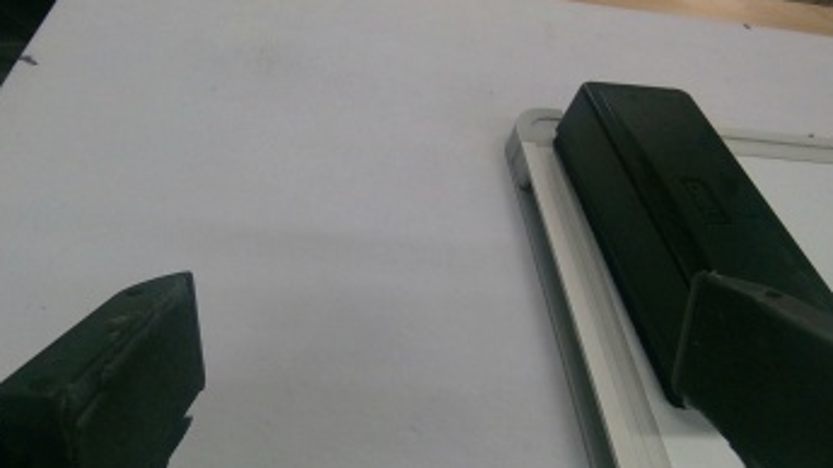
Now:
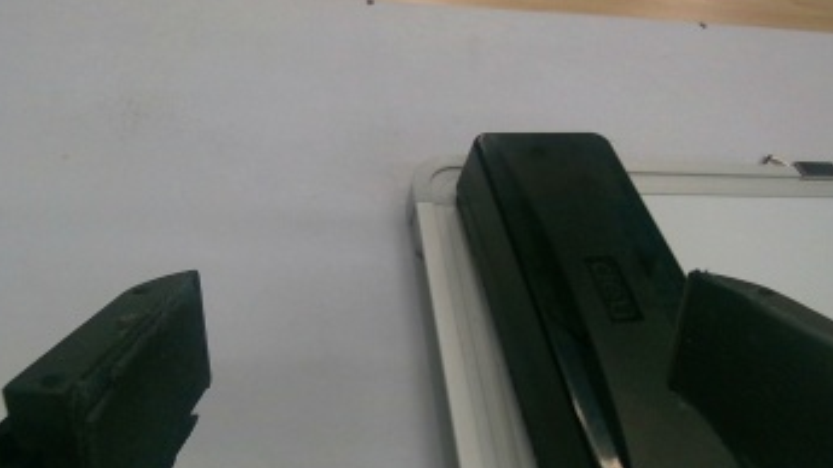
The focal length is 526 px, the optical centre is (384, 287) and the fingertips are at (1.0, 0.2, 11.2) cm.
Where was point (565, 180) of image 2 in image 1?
[659, 121]
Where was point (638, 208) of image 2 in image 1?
[721, 147]
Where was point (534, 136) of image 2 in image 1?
[630, 87]
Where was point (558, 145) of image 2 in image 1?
[651, 96]
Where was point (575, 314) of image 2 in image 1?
[677, 216]
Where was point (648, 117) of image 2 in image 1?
[706, 95]
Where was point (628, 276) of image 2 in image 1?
[717, 193]
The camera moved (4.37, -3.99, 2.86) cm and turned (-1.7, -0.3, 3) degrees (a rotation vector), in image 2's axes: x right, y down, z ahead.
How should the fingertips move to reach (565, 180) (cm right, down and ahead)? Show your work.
Match in image 1: (659, 121)
Lens distortion: small
Without the rotation = (659, 121) rotated by (1.7, 0.3, -3) degrees = (656, 89)
Disparity in x = 656 - 565 = 91 px
Pixels from centre = 656 - 384 = 272 px
Depth = (focal length × move right - pixels from centre × move ahead) / disparity = (526 × 4.37 - 272 × 2.86) / 91 = (2298.62 - 777.92) / 91 = 1520.7 / 91 = 16.7 cm
Right of the camera = (x - centre x) × depth / focal length = (565 - 384) × 16.7 / 526 = 5.7 cm
Down from the camera = (y - centre y) × depth / focal length = (180 - 287) × 16.7 / 526 = -3.4 cm
Offset = (right, down, depth) - fingertips = (5.7, -3.4, 16.7) - (1.0, 0.2, 11.2) = (4.7, -3.6, 5.5) cm
If I closed now, would that point be between the fingertips? no
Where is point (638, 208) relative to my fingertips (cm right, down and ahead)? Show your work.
Match in image 1: (721, 147)
Lens distortion: small
Without the rotation = (721, 147) rotated by (1.7, 0.3, -3) degrees = (720, 112)
Disparity in y = 112 - 208 = -96 px
Pixels from centre = 112 - 287 = -175 px
Depth = (focal length × move down - pixels from centre × move ahead) / disparity = (526 × (-3.99) - (-175) × 2.86) / (-96) = (-2098.74 - (-500.5)) / (-96) = -1598.24 / (-96) = 16.6 cm
Right of the camera = (x - centre x) × depth / focal length = (638 - 384) × 16.6 / 526 = 8.0 cm
Down from the camera = (y - centre y) × depth / focal length = (208 - 287) × 16.6 / 526 = -2.5 cm
Offset = (right, down, depth) - fingertips = (8.0, -2.5, 16.6) - (1.0, 0.2, 11.2) = (7.0, -2.7, 5.4) cm
If I closed now, would that point be between the fingertips? no
